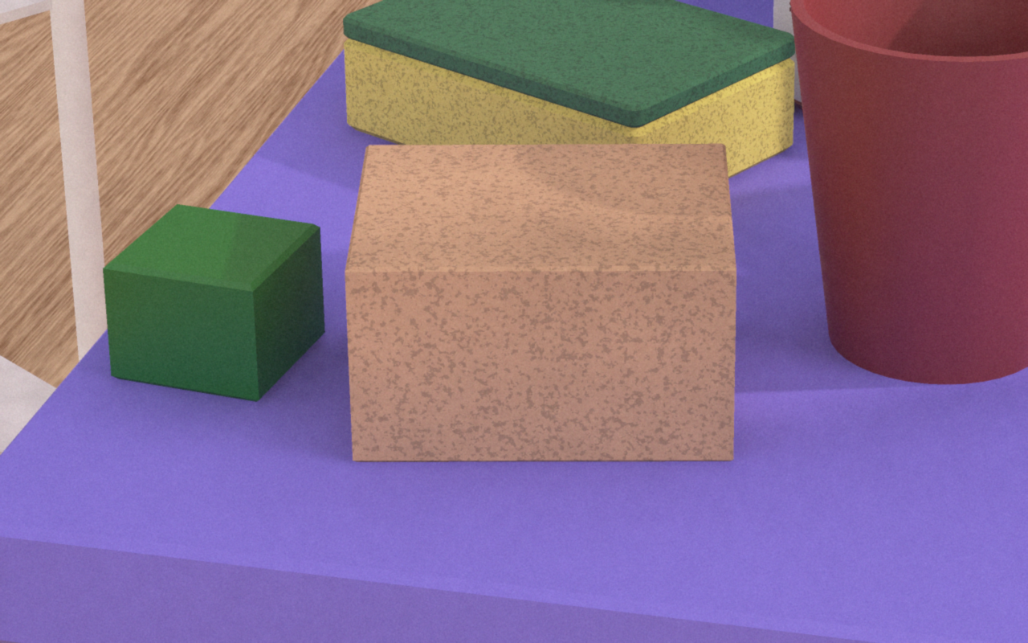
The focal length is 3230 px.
**Of the point at (319, 62) and the box located at (542, 304), which one is farther from the camera?**
point at (319, 62)

**distance camera the block located at (214, 301)
In millimetres, please.**
728

**Tell me the distance between the camera and the sponge located at (569, 75). In millimetres, please.**
827

**How far does the camera sit from the point at (809, 415) (millimetres)?**
727

